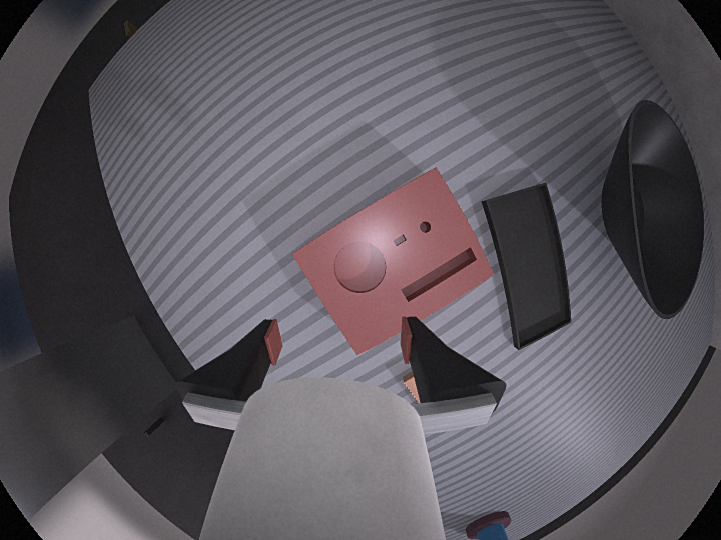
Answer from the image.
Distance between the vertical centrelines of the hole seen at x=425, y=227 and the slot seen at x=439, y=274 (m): 0.038 m
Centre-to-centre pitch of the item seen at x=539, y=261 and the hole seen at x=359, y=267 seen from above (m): 0.173 m
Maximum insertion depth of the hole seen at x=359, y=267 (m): 0.007 m
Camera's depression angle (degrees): 82 degrees
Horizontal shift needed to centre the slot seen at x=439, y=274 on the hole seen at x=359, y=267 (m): 0.063 m
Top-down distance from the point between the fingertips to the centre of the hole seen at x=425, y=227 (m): 0.077 m
